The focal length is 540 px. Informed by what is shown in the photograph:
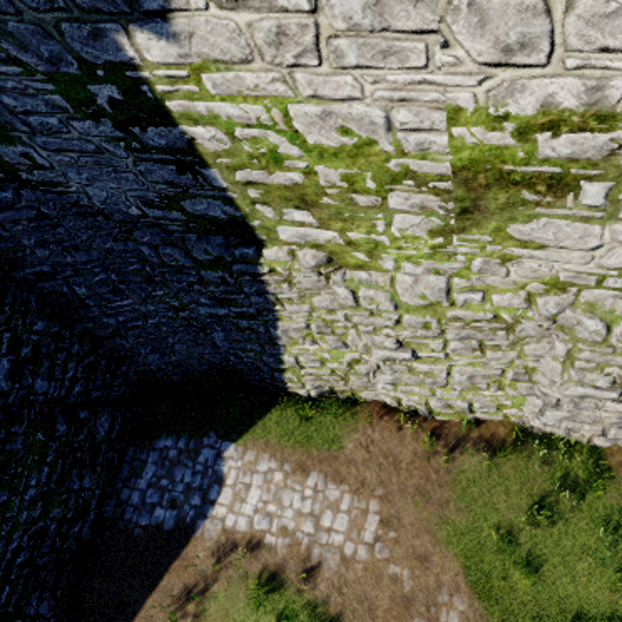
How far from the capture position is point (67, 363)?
12.5 metres

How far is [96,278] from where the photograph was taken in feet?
36.7

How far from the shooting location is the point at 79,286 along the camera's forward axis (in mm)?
11471

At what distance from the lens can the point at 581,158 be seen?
4981 millimetres

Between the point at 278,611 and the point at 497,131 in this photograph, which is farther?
the point at 278,611

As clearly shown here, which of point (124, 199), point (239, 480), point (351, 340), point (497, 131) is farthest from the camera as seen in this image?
point (239, 480)

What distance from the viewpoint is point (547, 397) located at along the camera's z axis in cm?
1034

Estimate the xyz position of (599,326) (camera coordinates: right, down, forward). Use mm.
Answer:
(4463, 232, 7875)

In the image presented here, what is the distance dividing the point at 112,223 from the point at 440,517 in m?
8.78

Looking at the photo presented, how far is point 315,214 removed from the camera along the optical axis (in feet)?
24.9

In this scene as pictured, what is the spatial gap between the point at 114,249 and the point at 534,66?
27.5ft

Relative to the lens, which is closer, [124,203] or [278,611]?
[124,203]

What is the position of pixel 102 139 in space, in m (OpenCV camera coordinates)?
(-2.69, -2.29, 7.16)

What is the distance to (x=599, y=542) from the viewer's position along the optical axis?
10748 mm

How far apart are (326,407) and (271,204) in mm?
6950

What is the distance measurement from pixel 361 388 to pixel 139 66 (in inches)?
348

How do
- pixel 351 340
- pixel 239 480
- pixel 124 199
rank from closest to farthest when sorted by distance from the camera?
pixel 124 199 < pixel 351 340 < pixel 239 480

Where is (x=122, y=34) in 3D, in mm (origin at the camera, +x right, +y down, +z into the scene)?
(-1817, -2718, 5154)

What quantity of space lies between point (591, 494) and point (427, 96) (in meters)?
9.76

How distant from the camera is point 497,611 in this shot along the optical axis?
11.0 meters

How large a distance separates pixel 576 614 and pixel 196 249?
9.88 metres

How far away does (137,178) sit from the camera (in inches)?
312

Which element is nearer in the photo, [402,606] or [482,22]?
[482,22]
